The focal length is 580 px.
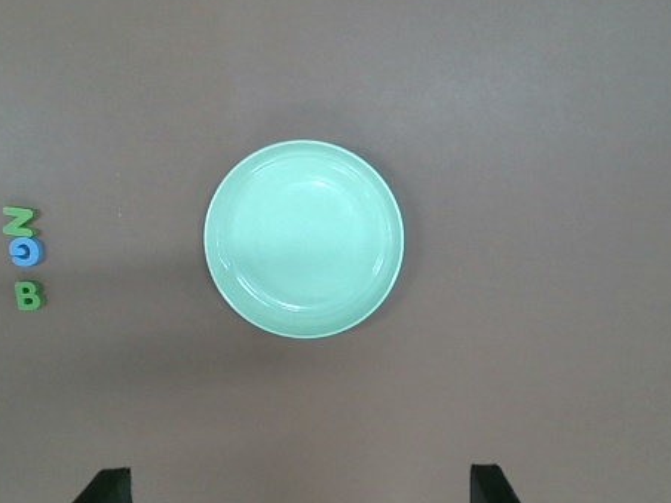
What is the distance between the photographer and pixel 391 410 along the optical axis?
618mm

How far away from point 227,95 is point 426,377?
1.172ft

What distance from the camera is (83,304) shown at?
2.011 feet

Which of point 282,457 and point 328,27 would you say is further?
point 282,457

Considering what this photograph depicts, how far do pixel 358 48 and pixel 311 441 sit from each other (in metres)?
0.415

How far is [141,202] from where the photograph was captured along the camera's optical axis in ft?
1.952

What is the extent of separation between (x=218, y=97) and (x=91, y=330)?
0.283 m

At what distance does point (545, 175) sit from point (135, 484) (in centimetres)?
55.8

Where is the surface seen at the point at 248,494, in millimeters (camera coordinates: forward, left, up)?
(638, 98, -274)

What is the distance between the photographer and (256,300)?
1.952 feet

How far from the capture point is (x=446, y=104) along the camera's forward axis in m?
0.572

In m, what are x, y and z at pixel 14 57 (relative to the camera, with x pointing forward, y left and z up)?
(0.579, 0.323, 0.195)

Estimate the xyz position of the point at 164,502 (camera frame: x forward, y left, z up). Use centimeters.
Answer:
(64.3, 19.5, -28.5)

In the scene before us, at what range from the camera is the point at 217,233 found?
0.580 meters

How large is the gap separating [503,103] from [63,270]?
1.597 ft

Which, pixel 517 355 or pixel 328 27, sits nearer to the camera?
pixel 328 27

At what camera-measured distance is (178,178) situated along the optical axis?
1.938 feet

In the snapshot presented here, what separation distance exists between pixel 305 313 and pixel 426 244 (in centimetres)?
14.5

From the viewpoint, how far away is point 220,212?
0.577 metres

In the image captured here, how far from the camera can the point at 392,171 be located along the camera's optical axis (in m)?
0.583
